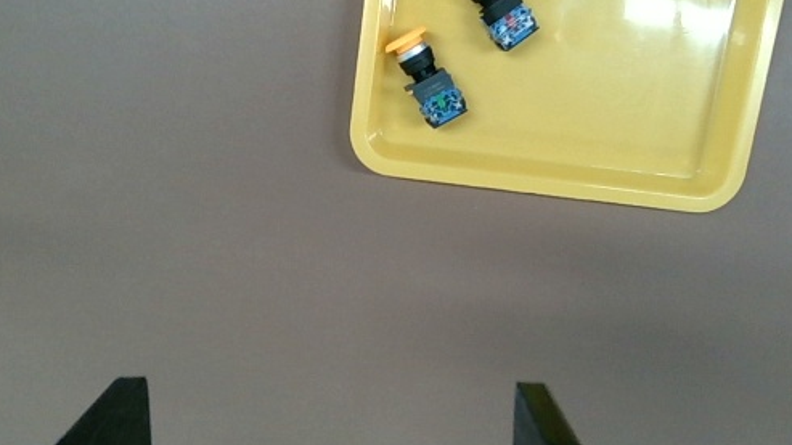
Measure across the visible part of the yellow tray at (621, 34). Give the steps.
Physical size ≈ 33.6 cm
Edges: (364, 3), (769, 53)
Size in pixels = √((769 - 364)² + (53 - 3)²) = 408 px
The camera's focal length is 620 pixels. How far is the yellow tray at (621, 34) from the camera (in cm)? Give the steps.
Distance from the camera = focal length × physical size / size in pixels = 620 × 33.6 / 408 = 51.1 cm
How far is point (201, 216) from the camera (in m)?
0.56
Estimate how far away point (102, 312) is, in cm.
57.6
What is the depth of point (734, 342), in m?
0.57
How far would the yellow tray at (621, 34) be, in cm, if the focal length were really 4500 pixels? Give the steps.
Distance from the camera = focal length × physical size / size in pixels = 4500 × 33.6 / 408 = 370.6 cm
